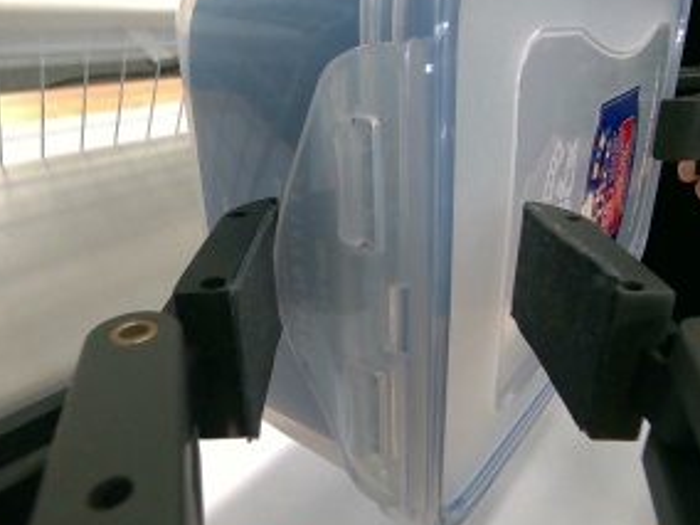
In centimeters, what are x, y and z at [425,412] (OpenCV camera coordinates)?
(1.7, 3.3, 11.7)

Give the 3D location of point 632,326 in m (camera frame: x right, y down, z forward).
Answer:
(0.042, 0.009, 0.078)

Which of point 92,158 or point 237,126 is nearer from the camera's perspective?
point 237,126

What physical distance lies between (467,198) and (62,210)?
31.8 cm

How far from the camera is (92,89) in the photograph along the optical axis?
43.4 cm

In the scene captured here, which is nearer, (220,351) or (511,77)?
(220,351)

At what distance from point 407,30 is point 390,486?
10.7 cm

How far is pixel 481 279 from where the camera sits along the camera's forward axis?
12.7 cm

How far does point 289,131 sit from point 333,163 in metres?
0.022

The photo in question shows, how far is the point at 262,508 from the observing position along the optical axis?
0.277m

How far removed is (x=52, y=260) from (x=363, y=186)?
283 mm

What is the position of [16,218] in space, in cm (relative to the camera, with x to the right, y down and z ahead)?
(-20.4, -2.7, 33.1)

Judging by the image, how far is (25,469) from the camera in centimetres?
6.7

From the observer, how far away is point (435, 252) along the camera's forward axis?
0.331 feet

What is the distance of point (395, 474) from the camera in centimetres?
13.2

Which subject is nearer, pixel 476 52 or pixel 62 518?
pixel 62 518

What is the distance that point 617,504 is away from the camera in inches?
14.60

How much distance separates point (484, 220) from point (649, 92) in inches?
5.84

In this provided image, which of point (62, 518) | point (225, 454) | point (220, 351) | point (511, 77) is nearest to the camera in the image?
point (62, 518)

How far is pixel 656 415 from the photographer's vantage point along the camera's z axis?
3.01 inches

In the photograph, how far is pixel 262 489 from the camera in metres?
0.283

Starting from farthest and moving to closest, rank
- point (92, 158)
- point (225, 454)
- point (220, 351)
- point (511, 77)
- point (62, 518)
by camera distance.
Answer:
1. point (92, 158)
2. point (225, 454)
3. point (511, 77)
4. point (220, 351)
5. point (62, 518)

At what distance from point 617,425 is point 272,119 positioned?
9.3cm
